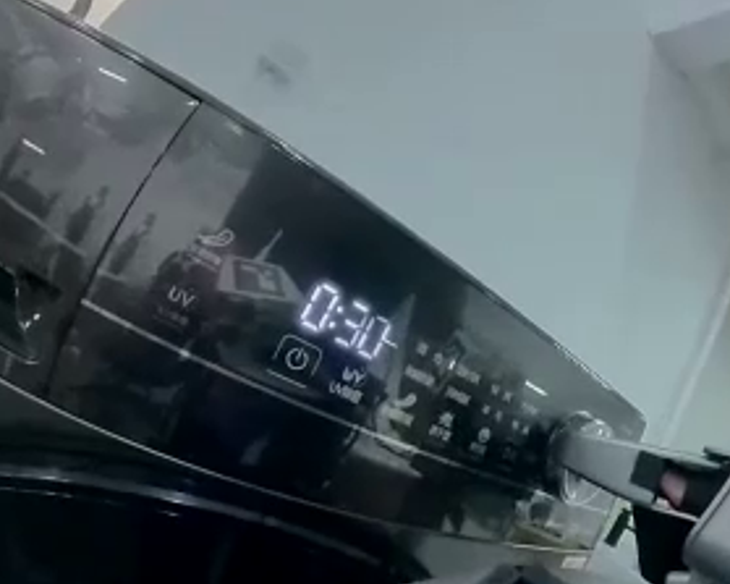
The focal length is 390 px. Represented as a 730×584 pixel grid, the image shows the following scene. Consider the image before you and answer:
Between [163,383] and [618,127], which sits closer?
[163,383]

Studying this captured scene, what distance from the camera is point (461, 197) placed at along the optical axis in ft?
3.471

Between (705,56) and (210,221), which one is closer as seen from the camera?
(210,221)

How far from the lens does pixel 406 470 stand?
0.186m

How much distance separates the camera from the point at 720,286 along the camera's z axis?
1.537 m

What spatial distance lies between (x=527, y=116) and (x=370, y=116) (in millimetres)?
484

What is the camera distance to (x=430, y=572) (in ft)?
0.617

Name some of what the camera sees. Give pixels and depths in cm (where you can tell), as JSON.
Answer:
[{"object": "display", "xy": [349, 331], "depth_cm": 17.9}, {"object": "dial", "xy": [574, 480]}]

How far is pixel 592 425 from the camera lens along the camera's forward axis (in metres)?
0.225

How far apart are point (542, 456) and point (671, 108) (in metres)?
1.823

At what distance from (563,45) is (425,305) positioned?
1.380 meters

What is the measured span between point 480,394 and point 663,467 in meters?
0.106

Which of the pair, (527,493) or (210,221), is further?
(527,493)

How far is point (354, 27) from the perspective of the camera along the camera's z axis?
948 millimetres

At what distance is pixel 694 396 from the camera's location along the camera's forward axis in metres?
1.767

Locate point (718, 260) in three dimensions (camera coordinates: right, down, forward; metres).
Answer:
(1.770, -0.257, 1.508)

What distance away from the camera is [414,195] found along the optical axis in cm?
102.1

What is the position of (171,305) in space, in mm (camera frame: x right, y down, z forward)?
(-75, 3, 158)
